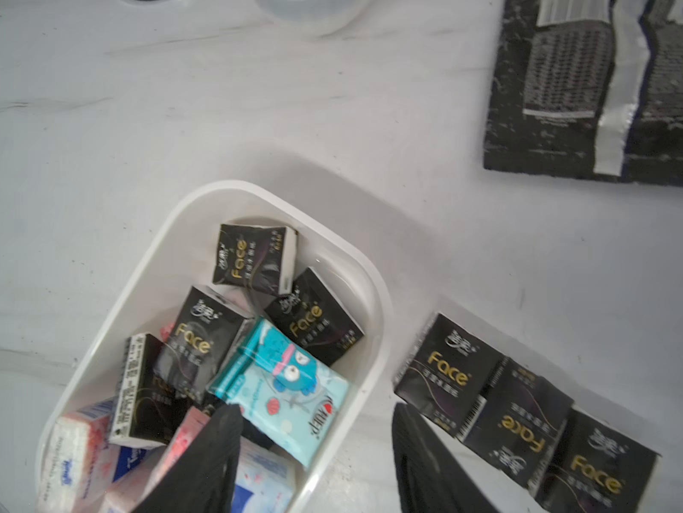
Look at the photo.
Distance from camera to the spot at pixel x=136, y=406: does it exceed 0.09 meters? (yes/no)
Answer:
Yes.
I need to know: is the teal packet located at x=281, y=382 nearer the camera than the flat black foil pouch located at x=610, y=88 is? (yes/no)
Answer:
Yes.
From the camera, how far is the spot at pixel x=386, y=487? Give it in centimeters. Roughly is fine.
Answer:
~22 centimeters.
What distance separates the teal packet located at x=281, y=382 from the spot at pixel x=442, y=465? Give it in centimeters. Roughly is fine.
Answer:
~12 centimeters.
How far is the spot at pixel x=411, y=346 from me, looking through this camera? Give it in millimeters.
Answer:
~225 millimeters.
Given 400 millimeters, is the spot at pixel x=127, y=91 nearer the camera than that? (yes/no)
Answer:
Yes.
